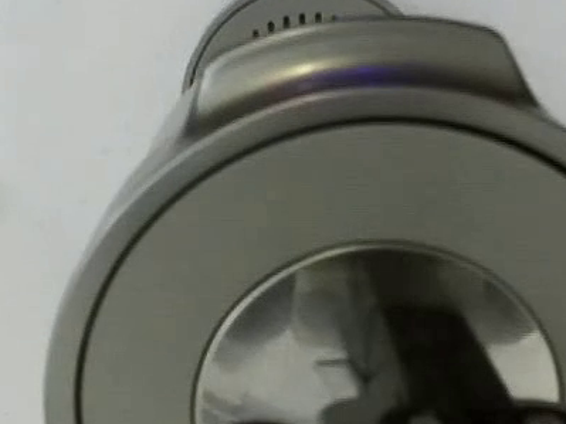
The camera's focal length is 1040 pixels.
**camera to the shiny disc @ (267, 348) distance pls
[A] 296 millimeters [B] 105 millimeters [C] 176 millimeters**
[C] 176 millimeters

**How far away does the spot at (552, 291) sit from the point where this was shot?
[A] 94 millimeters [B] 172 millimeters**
[B] 172 millimeters

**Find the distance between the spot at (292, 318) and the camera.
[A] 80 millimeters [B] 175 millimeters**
[B] 175 millimeters

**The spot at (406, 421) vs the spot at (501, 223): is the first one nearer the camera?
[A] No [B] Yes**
[B] Yes

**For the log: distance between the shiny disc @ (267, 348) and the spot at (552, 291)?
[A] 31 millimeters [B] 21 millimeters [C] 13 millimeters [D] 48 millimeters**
[D] 48 millimeters

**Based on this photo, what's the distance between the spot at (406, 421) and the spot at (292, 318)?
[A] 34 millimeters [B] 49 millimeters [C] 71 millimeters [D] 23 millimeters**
[B] 49 millimeters

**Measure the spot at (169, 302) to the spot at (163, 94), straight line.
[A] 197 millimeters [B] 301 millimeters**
[B] 301 millimeters

